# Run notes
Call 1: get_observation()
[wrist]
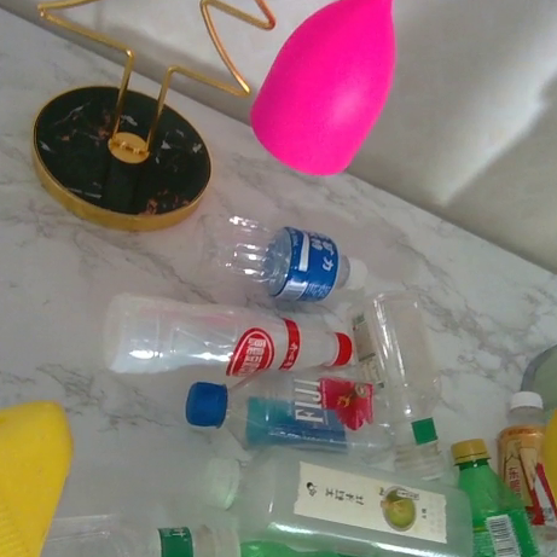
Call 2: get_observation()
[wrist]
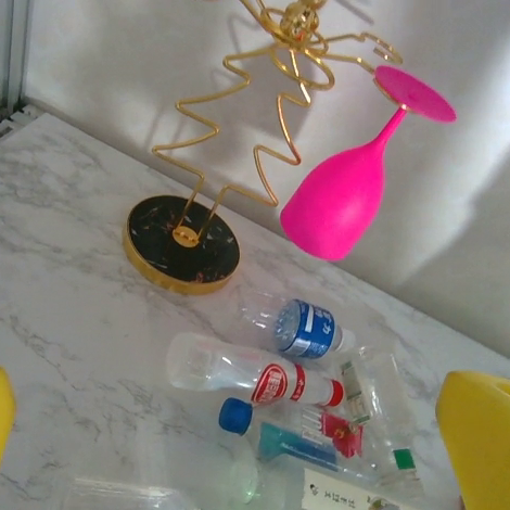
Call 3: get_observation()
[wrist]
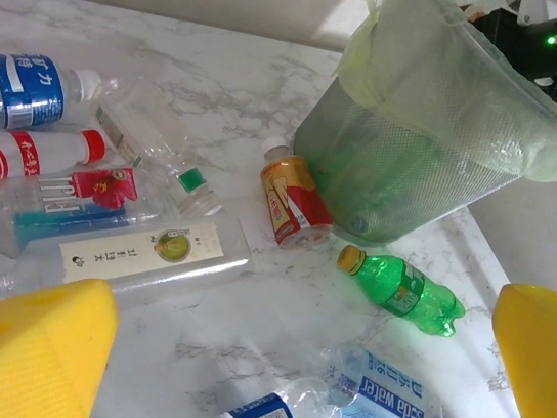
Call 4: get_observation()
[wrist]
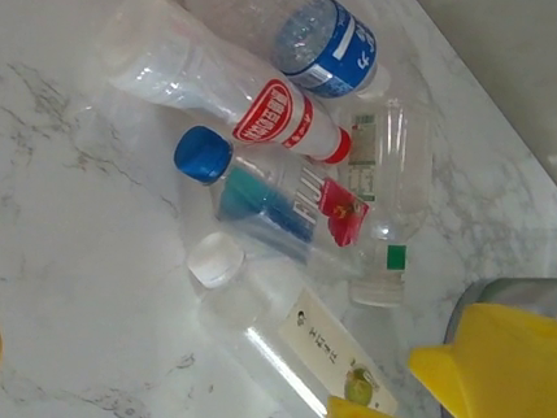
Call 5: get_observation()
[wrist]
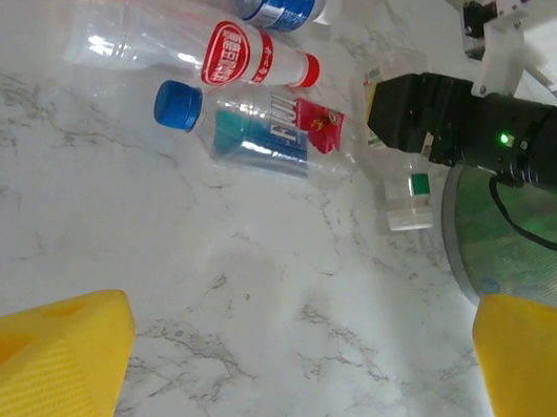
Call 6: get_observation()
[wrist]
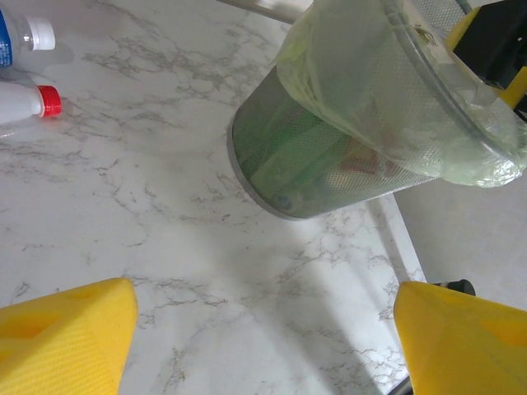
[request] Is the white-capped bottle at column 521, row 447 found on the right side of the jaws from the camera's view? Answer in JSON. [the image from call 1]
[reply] {"estimate": true}
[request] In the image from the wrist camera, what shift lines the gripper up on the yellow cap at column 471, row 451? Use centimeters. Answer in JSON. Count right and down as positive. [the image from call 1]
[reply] {"right_cm": 14.4, "down_cm": 26.1}
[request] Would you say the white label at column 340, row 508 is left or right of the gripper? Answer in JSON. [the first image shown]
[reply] {"estimate": "right"}
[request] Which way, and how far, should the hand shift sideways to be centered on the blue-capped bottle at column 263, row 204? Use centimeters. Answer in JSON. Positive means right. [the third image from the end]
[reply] {"right_cm": 2.1}
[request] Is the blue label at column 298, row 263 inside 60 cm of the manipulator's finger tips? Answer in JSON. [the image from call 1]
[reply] {"estimate": true}
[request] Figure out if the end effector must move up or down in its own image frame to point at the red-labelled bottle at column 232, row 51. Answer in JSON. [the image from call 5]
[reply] {"estimate": "up"}
